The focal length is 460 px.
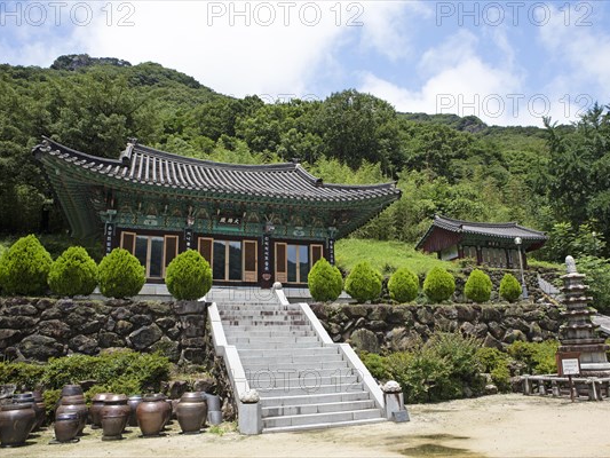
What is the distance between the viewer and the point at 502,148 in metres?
66.4

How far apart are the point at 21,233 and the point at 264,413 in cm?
2592

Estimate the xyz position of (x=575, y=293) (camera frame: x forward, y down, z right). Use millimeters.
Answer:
(12048, 1714, 7164)

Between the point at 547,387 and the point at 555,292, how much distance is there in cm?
1600

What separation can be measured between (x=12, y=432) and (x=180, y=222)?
10.4 m

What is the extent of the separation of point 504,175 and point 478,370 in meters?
48.9

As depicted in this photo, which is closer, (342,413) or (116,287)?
(342,413)

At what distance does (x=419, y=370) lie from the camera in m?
11.3

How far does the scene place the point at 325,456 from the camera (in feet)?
19.7

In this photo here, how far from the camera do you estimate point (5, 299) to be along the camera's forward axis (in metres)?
11.0

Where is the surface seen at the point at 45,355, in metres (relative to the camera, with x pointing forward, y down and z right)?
(10.86, 2.92, -5.98)

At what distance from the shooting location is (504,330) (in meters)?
15.1

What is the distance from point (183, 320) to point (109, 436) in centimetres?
460

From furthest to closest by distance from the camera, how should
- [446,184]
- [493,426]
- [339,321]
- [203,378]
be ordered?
[446,184] → [339,321] → [203,378] → [493,426]

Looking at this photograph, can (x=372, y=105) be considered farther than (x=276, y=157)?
Yes

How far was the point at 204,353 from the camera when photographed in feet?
39.2

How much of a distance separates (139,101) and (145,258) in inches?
709

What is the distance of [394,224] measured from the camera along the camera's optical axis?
39.7 metres

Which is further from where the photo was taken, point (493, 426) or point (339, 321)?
point (339, 321)

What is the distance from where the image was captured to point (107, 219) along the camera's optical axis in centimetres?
1627

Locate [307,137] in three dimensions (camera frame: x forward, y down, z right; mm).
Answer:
(53267, -10478, 282)

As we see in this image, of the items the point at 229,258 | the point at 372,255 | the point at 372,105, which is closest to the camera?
the point at 229,258

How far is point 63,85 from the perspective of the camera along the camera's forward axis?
29.9 meters
